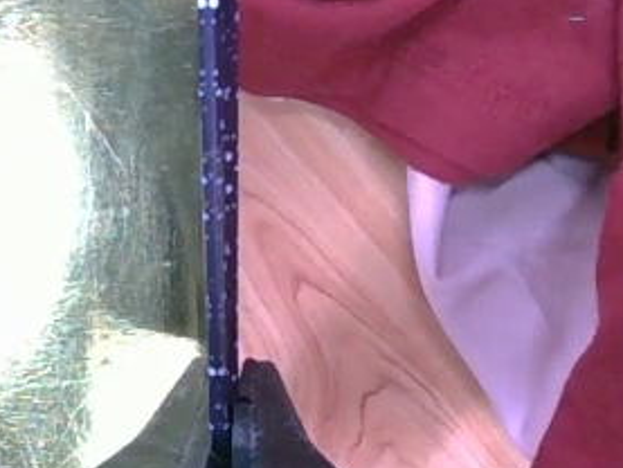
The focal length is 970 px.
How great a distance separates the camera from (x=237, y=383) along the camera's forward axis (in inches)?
5.00

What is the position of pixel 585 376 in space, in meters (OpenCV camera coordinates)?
(0.061, 0.032, 0.217)

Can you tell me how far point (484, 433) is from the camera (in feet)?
1.001

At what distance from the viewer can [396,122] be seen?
0.858 feet

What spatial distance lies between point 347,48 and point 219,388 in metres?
0.150

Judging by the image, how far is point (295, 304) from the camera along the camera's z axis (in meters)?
0.294

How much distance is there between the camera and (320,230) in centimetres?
29.8

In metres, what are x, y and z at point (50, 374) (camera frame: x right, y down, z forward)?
(-0.043, 0.023, 0.157)

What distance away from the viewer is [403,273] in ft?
0.997

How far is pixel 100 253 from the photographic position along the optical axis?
0.495ft

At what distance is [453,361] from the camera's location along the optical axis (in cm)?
30.5

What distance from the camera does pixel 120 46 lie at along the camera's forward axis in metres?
0.141

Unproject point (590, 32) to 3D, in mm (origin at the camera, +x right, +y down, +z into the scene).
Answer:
(66, -48, 234)
